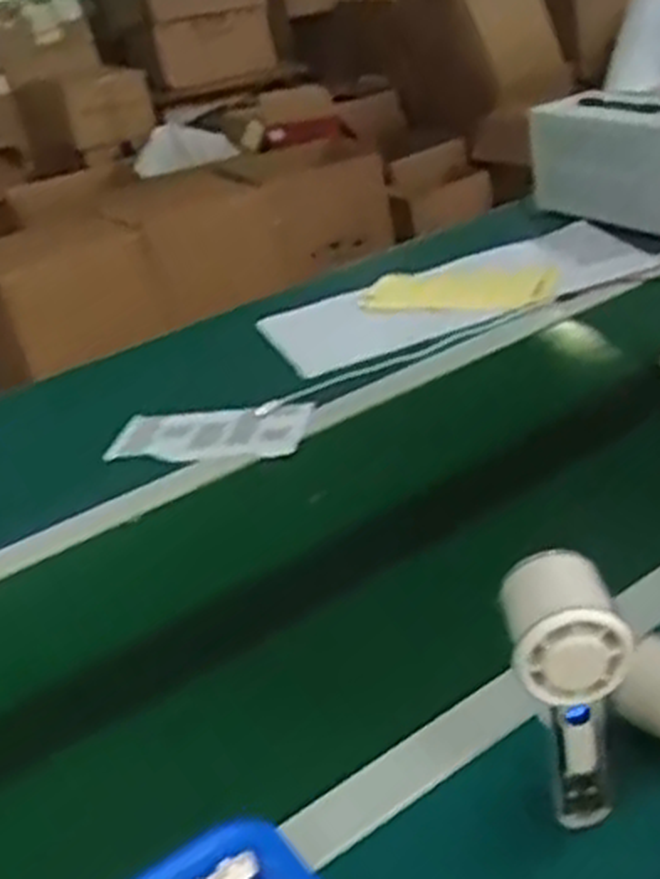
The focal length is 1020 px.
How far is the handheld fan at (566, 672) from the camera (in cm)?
54.6
